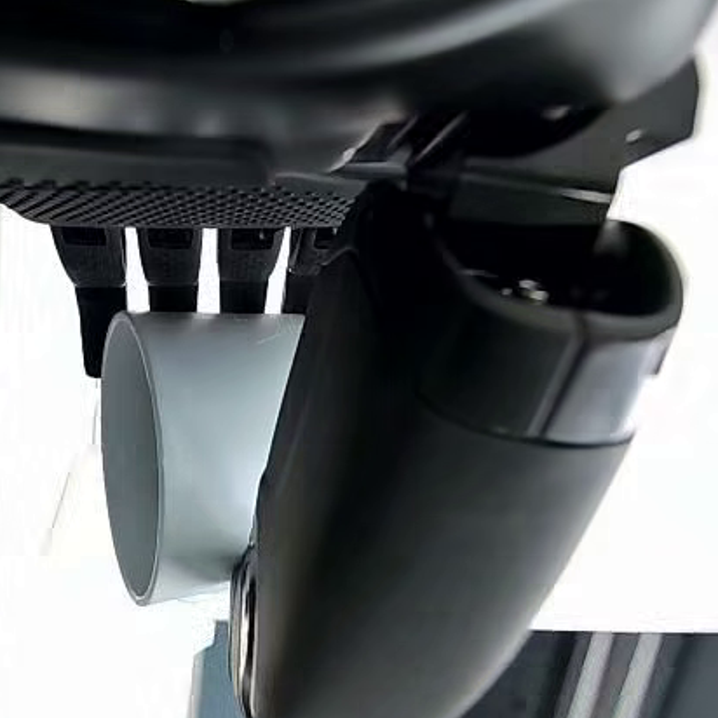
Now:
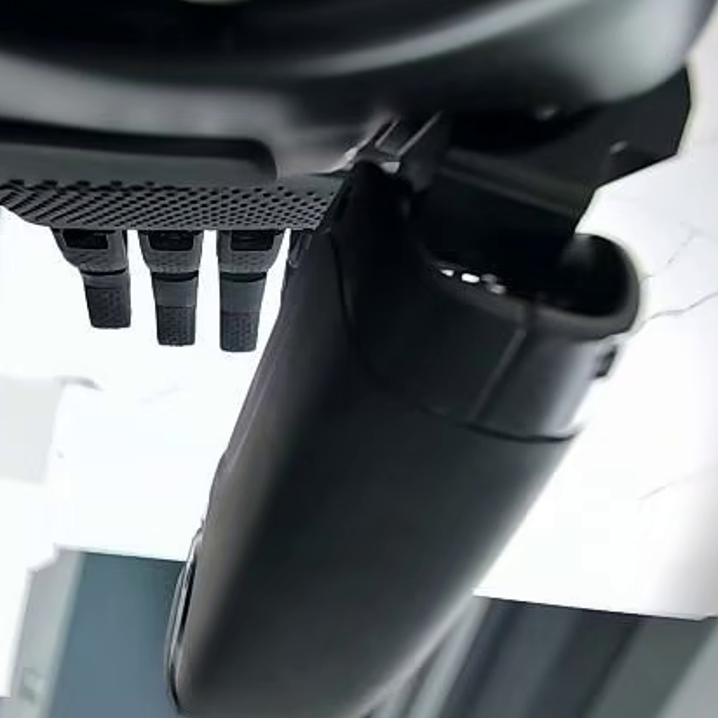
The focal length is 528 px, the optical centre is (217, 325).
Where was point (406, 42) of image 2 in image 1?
on the gripper
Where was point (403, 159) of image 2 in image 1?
on the gripper
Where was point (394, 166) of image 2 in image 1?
on the gripper
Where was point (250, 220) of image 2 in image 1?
on the gripper
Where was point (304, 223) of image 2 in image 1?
on the gripper
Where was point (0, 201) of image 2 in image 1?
on the gripper
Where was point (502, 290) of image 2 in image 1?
on the gripper
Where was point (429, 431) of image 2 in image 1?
on the gripper
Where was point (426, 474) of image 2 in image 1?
on the gripper
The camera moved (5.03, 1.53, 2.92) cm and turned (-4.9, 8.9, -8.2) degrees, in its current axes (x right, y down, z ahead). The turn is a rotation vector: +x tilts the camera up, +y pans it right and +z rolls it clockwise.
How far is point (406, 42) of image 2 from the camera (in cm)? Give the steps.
Same point in image 1: it moves with the camera, so can't triangulate
Depth ≈ 4.7 cm
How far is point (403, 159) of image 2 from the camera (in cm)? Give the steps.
Same point in image 1: it moves with the camera, so can't triangulate
Depth ≈ 6.0 cm
